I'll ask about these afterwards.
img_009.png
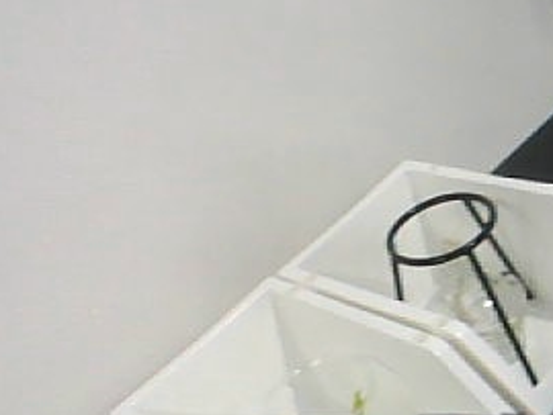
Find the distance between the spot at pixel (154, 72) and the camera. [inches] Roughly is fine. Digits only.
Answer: 30
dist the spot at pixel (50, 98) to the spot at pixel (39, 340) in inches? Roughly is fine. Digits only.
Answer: 7
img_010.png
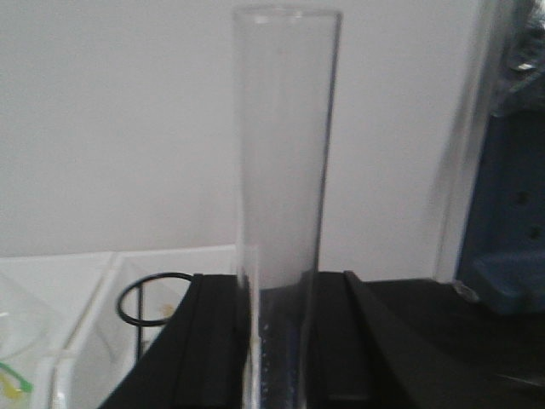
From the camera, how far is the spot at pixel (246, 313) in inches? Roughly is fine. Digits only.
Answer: 4
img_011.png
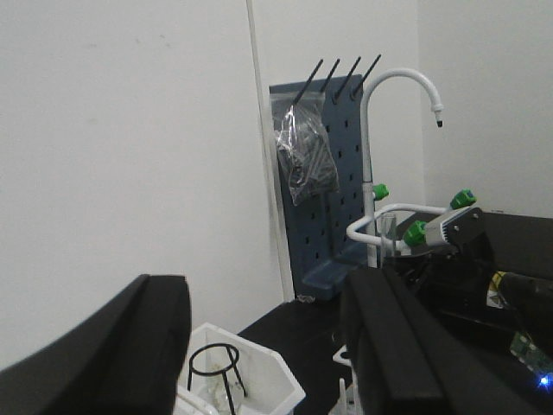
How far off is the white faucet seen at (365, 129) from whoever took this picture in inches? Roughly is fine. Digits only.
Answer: 41
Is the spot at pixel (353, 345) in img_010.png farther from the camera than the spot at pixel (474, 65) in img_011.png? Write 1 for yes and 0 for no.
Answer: 0
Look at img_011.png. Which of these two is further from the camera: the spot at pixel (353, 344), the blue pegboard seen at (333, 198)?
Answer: blue pegboard seen at (333, 198)
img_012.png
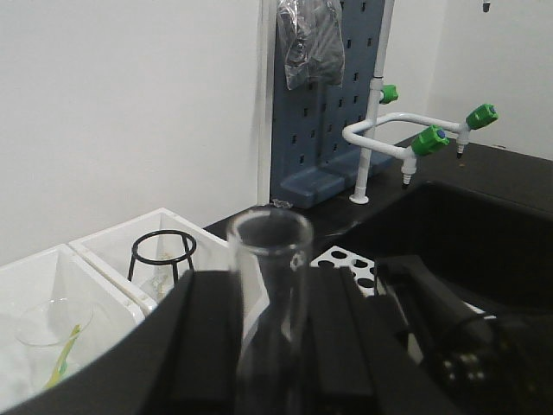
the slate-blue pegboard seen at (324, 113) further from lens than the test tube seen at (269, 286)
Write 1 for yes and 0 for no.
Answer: 1
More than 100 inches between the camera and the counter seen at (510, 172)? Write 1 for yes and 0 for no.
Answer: 0
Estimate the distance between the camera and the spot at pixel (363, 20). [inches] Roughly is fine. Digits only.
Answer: 39
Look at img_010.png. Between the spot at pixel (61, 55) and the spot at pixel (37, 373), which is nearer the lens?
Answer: spot at pixel (37, 373)
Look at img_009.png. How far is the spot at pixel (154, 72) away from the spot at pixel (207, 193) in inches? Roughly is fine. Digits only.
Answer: 4
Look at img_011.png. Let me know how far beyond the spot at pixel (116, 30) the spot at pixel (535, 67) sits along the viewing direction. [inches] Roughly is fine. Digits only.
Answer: 24
